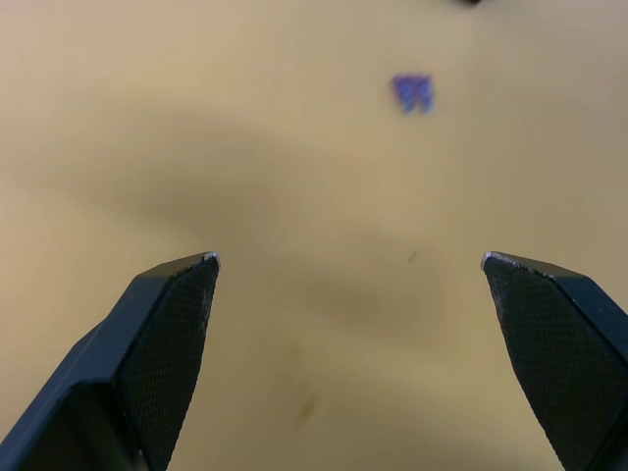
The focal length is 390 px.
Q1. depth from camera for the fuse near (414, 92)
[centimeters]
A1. The fuse near (414, 92) is at a depth of 18.6 cm.

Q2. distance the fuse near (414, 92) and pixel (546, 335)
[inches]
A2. The fuse near (414, 92) and pixel (546, 335) sit about 5.5 in from each other.

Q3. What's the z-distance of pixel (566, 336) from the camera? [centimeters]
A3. In camera coordinates, pixel (566, 336) has a depth of 7.0 cm.

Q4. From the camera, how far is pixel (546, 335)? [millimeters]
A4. From the lens, pixel (546, 335) is about 75 mm away.

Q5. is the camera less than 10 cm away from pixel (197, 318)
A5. Yes.

